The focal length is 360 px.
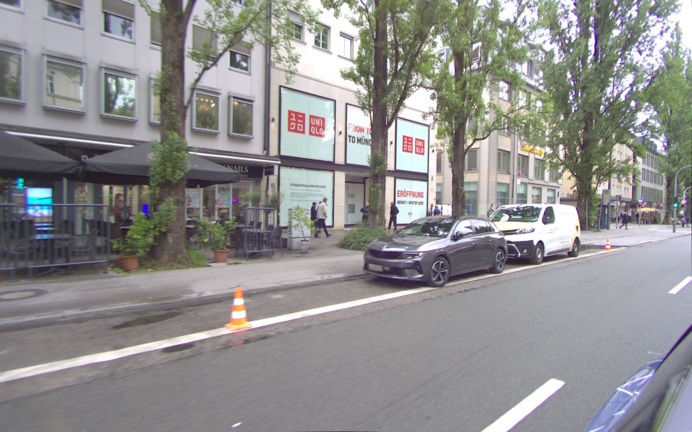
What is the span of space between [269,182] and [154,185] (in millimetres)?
9854

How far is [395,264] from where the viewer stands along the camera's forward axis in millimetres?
7212

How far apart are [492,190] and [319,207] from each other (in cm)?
2261

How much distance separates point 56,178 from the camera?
11200mm

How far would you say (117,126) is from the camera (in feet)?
47.0

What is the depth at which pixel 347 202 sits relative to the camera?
24.8 meters

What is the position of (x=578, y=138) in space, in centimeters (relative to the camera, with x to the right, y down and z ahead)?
(1787, -536, 2697)

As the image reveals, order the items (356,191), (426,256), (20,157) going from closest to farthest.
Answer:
(426,256), (20,157), (356,191)

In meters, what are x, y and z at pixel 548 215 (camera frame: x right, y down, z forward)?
(6.55, 0.11, 11.29)

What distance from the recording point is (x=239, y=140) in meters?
17.6

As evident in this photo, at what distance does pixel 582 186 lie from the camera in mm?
29997

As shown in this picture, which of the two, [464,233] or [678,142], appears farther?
[678,142]

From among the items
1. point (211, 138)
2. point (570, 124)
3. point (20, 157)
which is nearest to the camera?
point (20, 157)

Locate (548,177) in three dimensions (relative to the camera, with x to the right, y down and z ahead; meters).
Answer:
(24.14, -3.83, 41.69)

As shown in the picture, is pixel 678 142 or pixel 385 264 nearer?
pixel 385 264

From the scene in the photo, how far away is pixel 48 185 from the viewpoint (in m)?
13.3

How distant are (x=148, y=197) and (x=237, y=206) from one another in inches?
467

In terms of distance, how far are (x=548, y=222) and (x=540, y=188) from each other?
34.6m

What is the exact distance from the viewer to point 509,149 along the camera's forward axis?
117 feet

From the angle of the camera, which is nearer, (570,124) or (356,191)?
(356,191)

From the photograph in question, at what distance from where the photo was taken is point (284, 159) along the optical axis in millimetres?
19211

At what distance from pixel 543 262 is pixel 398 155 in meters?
15.2

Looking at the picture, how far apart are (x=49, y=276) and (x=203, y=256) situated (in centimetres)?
313
